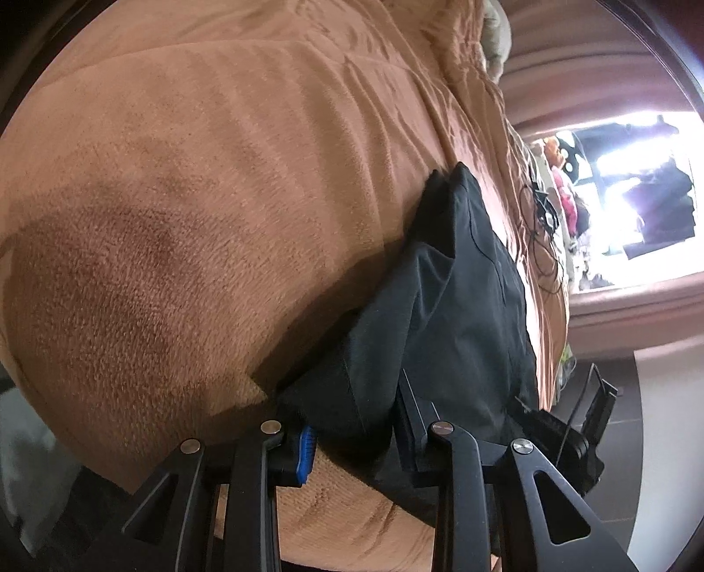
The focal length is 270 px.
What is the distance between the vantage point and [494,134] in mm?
543

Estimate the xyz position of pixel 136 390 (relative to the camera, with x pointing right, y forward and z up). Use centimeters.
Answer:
(-6.9, 6.3, -2.7)

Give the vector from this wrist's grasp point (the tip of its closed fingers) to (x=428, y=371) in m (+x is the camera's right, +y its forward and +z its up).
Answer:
(0.046, 0.026, -0.005)

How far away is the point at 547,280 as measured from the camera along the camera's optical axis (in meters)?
0.739

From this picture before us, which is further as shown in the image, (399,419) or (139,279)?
(399,419)

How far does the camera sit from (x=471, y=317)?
0.670 feet

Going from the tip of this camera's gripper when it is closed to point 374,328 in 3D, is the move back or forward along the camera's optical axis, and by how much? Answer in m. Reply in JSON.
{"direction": "back", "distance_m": 0.021}

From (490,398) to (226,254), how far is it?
0.258m

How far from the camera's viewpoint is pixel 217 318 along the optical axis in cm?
8.8

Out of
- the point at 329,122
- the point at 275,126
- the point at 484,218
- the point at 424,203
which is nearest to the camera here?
the point at 275,126

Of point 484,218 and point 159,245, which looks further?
point 484,218

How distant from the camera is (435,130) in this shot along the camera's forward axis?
32.1cm

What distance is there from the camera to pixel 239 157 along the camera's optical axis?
0.323 feet

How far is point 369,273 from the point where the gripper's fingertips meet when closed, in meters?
0.056

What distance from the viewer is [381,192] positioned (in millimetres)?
167

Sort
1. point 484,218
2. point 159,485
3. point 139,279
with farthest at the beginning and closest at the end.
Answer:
point 484,218 → point 139,279 → point 159,485

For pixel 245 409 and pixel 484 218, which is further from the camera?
pixel 484 218

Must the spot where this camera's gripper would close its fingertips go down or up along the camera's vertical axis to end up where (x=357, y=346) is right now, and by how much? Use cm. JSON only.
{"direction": "up", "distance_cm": 1.9}

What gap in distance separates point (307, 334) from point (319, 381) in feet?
0.093

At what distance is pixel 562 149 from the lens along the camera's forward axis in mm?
1330

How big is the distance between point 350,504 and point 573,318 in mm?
2026

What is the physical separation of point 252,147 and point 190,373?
0.326 ft

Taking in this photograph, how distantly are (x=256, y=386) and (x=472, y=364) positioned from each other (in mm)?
170

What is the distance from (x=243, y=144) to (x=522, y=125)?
161.4 cm

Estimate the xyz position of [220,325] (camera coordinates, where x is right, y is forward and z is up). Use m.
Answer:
(-0.047, 0.088, -0.007)

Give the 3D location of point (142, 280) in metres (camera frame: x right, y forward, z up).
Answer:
(-0.068, 0.069, 0.008)

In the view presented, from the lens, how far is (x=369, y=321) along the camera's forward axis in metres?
0.109
